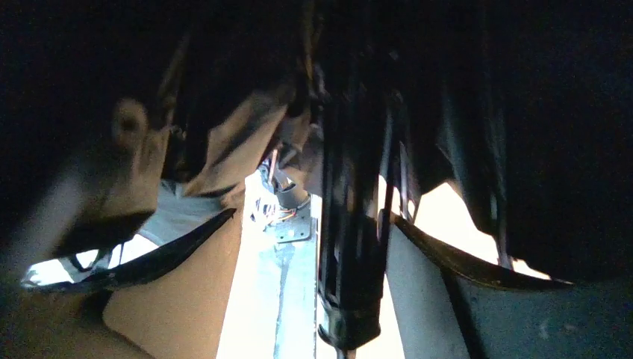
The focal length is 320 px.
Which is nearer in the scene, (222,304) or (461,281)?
(461,281)

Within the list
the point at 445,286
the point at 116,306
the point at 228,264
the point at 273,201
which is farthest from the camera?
the point at 273,201

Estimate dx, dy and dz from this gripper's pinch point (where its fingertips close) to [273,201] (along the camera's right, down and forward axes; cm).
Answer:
(-7.4, 3.0, 50.0)

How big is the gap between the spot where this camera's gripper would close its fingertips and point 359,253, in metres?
0.05

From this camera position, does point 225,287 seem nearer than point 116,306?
No

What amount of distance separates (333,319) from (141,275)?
0.06m

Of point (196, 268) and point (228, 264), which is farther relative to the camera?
point (228, 264)

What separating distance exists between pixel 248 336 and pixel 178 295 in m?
0.47

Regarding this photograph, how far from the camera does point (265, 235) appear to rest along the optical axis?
622 mm

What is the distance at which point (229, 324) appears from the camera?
20.24 inches

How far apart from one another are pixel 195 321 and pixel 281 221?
0.54 metres

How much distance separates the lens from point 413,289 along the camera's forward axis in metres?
0.10

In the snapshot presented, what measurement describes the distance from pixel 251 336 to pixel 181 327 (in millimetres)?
461

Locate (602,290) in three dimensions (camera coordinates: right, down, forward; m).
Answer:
(0.035, 0.014, 0.039)

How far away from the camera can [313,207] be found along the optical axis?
24.90 inches

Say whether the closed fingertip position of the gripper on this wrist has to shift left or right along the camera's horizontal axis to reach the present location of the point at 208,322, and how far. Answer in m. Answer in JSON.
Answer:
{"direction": "left", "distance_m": 0.027}

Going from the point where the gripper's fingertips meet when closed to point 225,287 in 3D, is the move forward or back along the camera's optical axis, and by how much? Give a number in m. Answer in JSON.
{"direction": "back", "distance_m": 0.030}

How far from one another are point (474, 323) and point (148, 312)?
0.215ft

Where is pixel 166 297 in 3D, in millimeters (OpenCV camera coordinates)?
(-34, 27, 73)

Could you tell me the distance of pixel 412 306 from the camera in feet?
0.34

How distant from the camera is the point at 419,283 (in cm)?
9.4

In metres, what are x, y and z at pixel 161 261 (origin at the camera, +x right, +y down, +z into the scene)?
(-0.041, 0.022, 0.085)

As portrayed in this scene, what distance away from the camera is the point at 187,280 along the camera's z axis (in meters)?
0.09

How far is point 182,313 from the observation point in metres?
0.08

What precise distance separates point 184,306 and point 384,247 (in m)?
0.06

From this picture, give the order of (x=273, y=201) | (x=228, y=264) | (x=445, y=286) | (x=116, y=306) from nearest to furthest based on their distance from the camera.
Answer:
(x=116, y=306)
(x=445, y=286)
(x=228, y=264)
(x=273, y=201)

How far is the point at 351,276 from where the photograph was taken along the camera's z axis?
0.342 feet
